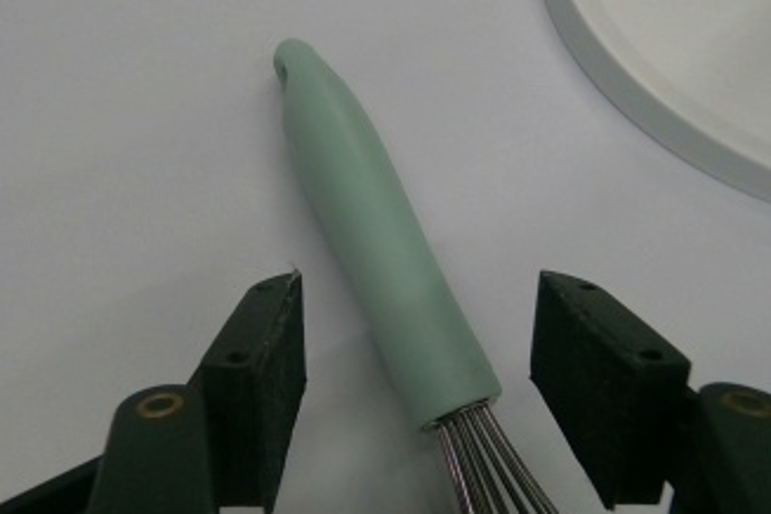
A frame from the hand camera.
[request] What's the mint-green handle's width?
[reply] ~0.9 inches
